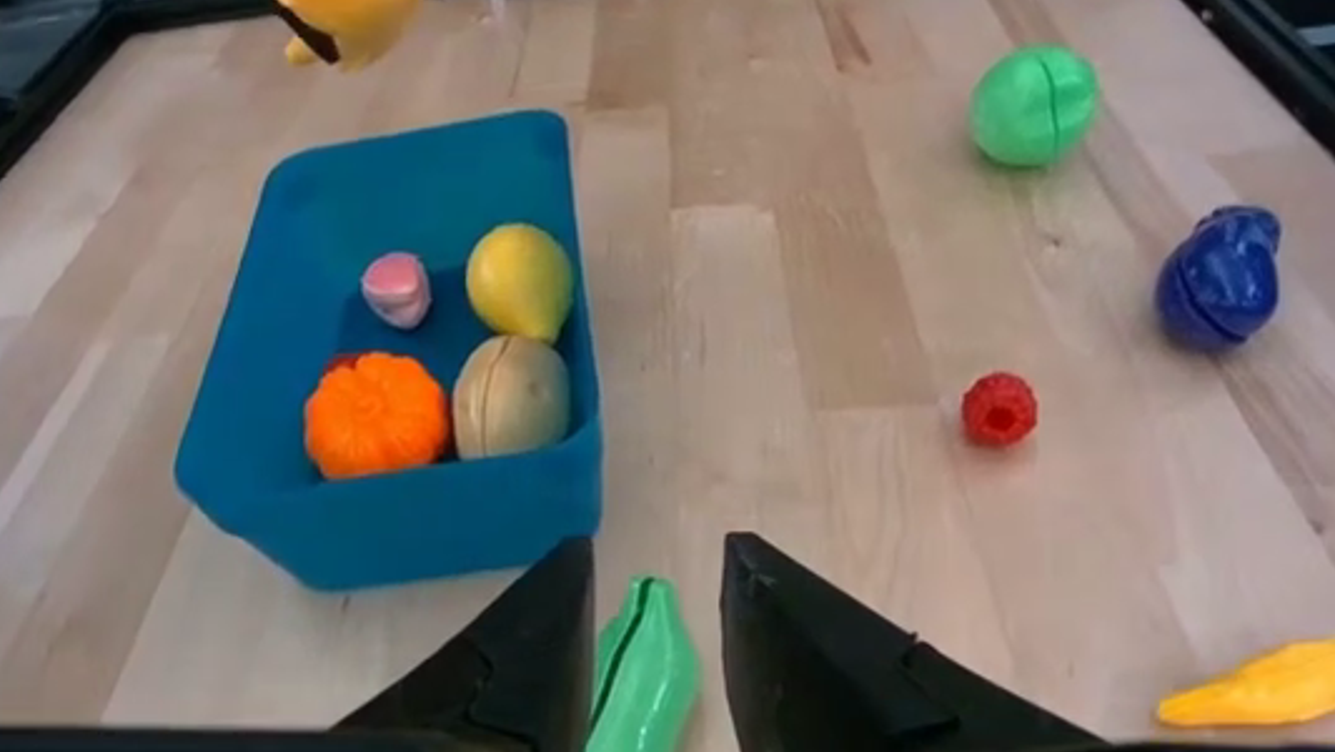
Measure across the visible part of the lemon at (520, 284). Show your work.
True size ≈ 4.2 cm
Edges: (467, 284), (572, 284)
Size in pixels = 572 − 467 = 105 px
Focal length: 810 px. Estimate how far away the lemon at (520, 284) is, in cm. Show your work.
Distance = focal length × true size ÷ size in pixels = 810 × 4.2 ÷ 105 = 32.4 cm
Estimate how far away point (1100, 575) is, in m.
0.241
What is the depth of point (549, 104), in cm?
47.7
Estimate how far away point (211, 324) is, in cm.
38.8
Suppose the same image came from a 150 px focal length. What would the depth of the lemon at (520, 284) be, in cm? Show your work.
Distance = focal length × true size ÷ size in pixels = 150 × 4.2 ÷ 105 = 6.0 cm
